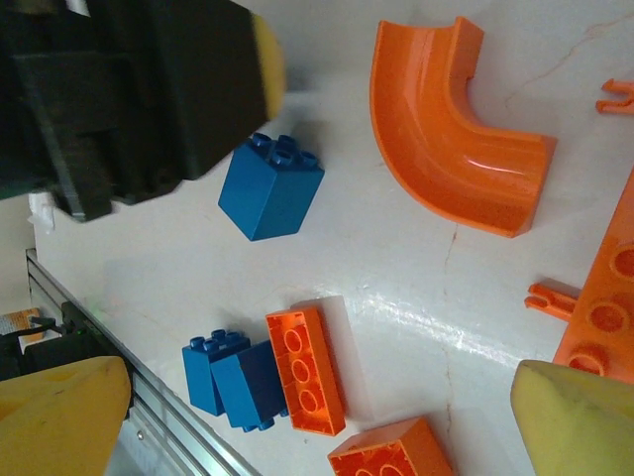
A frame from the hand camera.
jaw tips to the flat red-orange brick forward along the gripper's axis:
0.085 m
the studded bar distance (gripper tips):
0.080 m
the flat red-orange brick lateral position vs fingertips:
left: 0.007 m
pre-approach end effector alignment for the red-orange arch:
right: 0.043 m, up: 0.046 m
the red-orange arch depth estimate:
0.133 m
